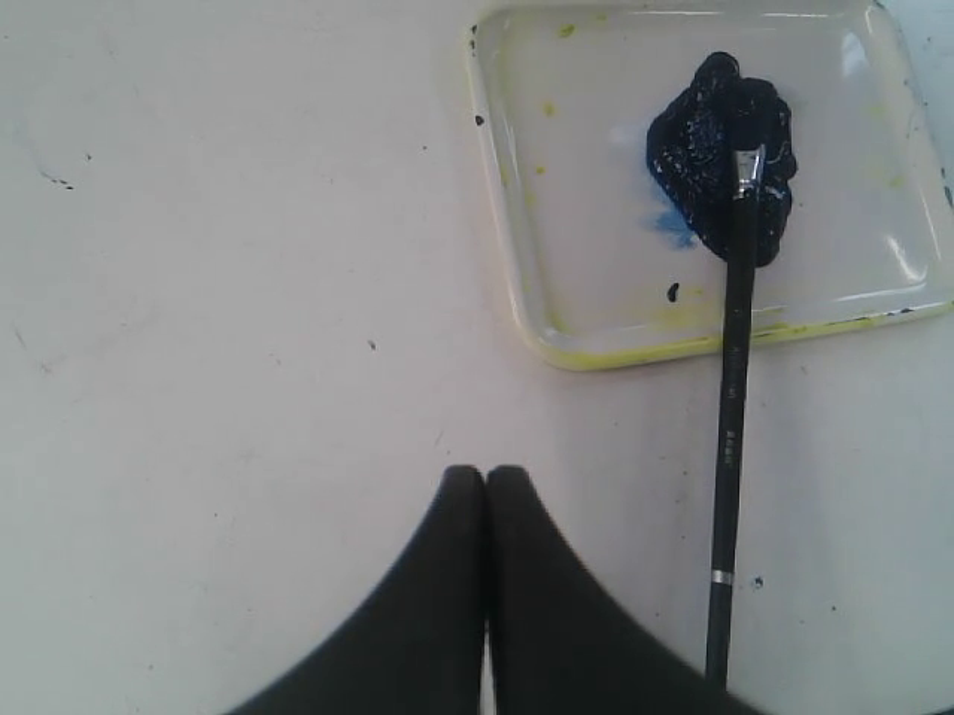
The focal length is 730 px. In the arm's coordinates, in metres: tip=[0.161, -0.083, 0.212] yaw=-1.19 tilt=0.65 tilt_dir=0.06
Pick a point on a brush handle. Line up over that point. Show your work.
Brush handle: pixel (740, 282)
Going straight down, the gripper lands at: (366, 514)
Gap right in the image ≈ 0.173 m
Gap up in the image ≈ 0.110 m
Image right, in the arm's axes = (cos(yaw), sin(yaw)) = (cos(-1.19), sin(-1.19)) = (0.372, -0.928)
Image up, in the arm's axes = (-sin(yaw), cos(yaw)) = (0.928, 0.372)
Move = gap right · image right + gap up · image up = 0.173 · (0.372, -0.928) + 0.110 · (0.928, 0.372) = (0.166, -0.120) m
Goal = tip + move = (0.161, -0.083) + (0.166, -0.120) = (0.327, -0.203) m
Length of the move = √(0.166² + (-0.120)²) = 0.205 m
Lined up to begin with (within 0.02 m)? 0.205 ≥ 0.02, so no
